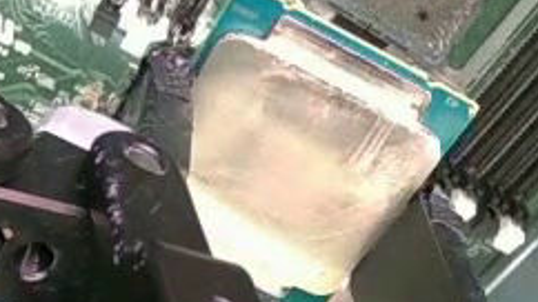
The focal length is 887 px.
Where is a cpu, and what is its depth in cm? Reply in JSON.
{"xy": [307, 163], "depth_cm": 14.4}
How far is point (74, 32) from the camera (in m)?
0.26
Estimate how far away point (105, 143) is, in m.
0.11
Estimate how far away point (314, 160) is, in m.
0.14
